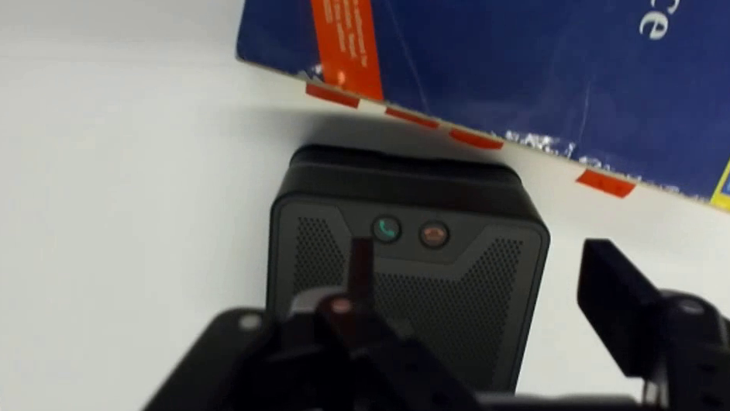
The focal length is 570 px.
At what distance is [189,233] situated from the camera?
318 mm

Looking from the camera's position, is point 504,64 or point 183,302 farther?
point 183,302

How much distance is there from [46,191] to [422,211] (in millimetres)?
211

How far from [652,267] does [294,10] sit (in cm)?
23.8

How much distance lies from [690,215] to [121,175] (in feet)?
1.009

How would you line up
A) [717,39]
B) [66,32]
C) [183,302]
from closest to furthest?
1. [717,39]
2. [66,32]
3. [183,302]

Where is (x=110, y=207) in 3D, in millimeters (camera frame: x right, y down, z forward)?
(-139, 1, 314)

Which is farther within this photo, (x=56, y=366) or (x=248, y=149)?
(x=56, y=366)

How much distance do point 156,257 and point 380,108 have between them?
0.152 meters

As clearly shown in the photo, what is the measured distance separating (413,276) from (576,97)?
0.339 ft

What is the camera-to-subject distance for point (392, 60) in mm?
237

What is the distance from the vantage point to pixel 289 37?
23.3 centimetres

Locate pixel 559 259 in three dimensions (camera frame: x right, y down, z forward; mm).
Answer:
(109, 30, 317)

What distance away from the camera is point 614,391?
34.8 centimetres

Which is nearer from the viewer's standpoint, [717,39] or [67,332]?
[717,39]

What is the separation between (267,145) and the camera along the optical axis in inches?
11.76

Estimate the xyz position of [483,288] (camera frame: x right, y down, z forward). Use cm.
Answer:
(5.1, 3.6, 24.4)

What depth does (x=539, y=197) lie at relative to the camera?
0.999 ft

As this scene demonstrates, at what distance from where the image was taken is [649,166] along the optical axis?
0.250 meters

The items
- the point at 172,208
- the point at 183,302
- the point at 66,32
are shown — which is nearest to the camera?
the point at 66,32

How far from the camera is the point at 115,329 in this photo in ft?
1.120

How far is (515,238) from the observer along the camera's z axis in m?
0.236

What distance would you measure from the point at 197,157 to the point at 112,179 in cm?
4.9
